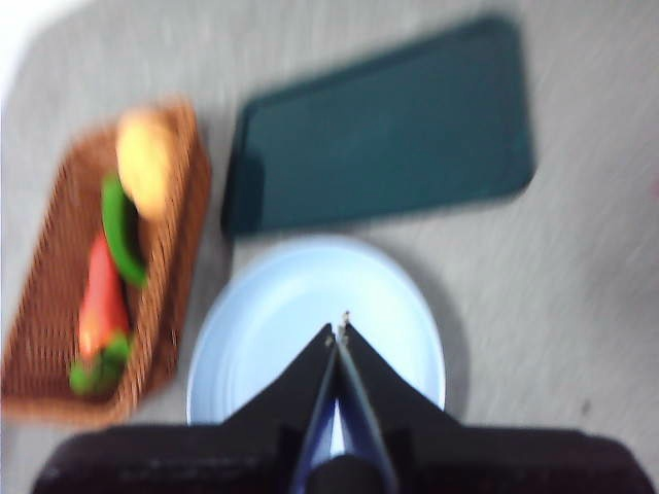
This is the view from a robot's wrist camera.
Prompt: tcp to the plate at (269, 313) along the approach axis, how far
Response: Around 8.9 in.

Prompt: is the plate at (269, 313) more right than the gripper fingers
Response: No.

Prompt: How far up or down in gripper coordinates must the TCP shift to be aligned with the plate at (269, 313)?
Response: Down 4.5 in.

